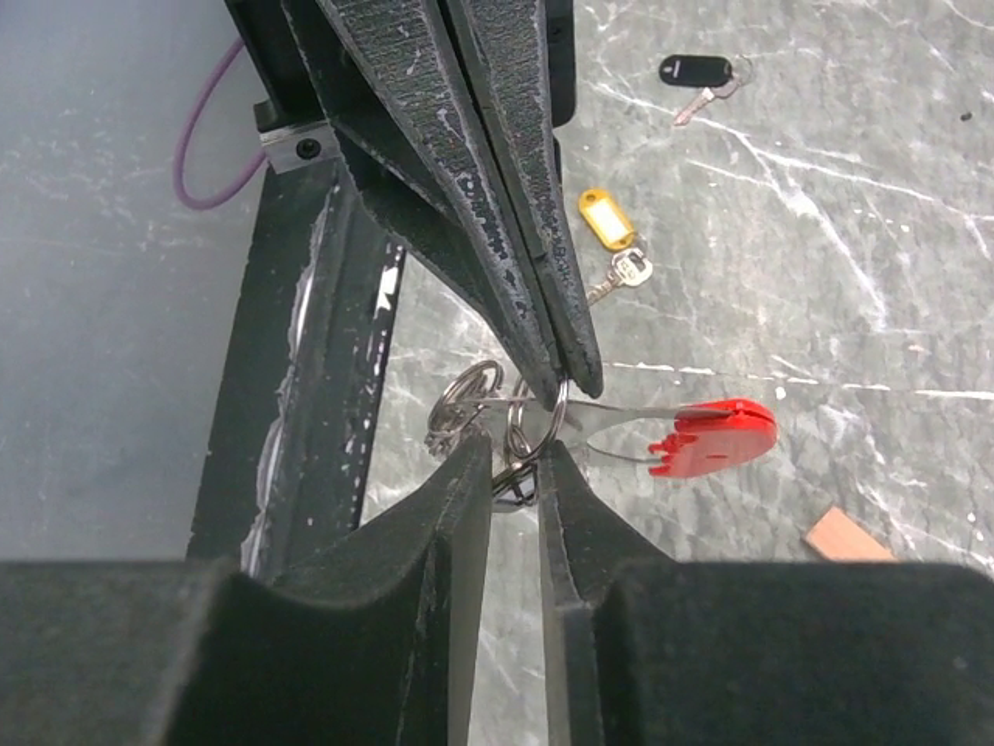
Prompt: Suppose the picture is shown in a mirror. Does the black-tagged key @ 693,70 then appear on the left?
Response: yes

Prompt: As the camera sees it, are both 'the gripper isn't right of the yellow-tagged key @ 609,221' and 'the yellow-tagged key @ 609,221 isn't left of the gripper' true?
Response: yes

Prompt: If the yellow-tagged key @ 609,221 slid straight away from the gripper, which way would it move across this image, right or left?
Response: right

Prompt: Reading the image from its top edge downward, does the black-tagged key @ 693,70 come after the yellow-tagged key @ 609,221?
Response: no

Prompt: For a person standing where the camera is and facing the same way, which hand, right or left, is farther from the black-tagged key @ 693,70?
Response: left

